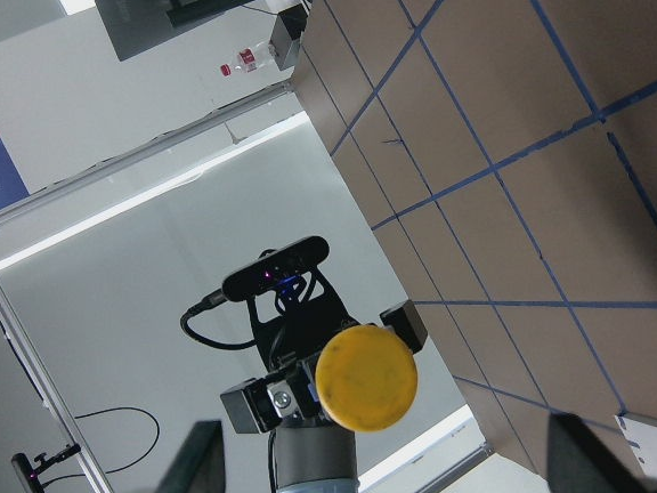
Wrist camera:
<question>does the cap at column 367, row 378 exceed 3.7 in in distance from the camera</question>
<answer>Yes</answer>
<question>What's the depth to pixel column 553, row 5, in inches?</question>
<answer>21.7 in</answer>
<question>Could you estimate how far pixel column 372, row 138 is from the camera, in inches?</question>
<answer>46.1 in</answer>
